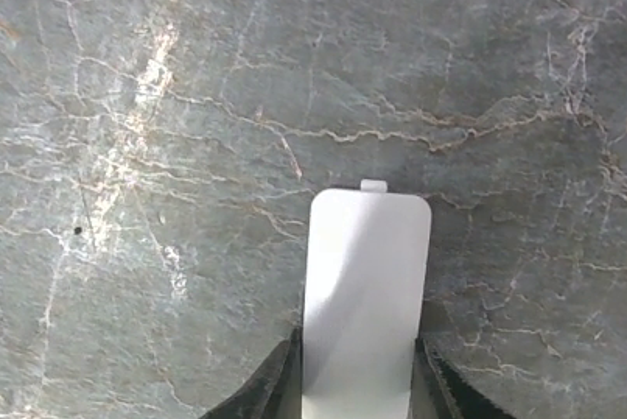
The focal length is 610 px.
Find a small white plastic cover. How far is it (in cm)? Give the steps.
Position in the image: (369, 234)
Edge pixels: (303, 307), (419, 316)
Size in pixels = sqrt((419 - 303)^2 + (316 - 307)^2) = 116 px
Actual size: about 2.7 cm
Depth = focal length * actual size / size in pixels = 610 * 2.7 / 116 = 14.2 cm
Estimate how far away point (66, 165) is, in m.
0.14
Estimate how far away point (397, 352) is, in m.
0.15
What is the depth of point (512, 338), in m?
0.15
